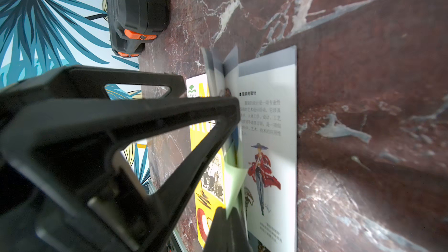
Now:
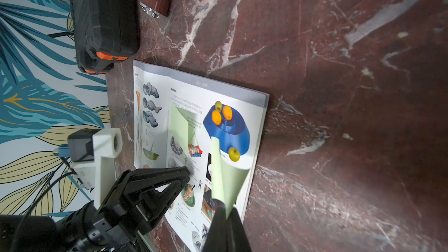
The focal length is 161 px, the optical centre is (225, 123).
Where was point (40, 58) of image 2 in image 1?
[80, 41]
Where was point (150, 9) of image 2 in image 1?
out of view
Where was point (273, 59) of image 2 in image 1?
[446, 1]
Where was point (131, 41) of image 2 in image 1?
[158, 13]
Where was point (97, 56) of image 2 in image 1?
[125, 35]
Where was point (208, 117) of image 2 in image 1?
moved
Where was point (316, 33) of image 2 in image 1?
out of view
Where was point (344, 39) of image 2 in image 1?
out of view
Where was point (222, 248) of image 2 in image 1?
on the gripper
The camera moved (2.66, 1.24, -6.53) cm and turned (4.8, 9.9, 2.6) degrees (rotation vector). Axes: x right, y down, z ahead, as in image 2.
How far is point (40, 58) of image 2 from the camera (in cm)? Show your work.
In image 1: (80, 41)
Lens distortion: small, but non-square pixels can throw off triangulation
Estimated depth ≈ 52.8 cm
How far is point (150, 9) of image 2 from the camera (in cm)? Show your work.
In image 1: out of view, so can't triangulate
Estimated depth ≈ 23.0 cm
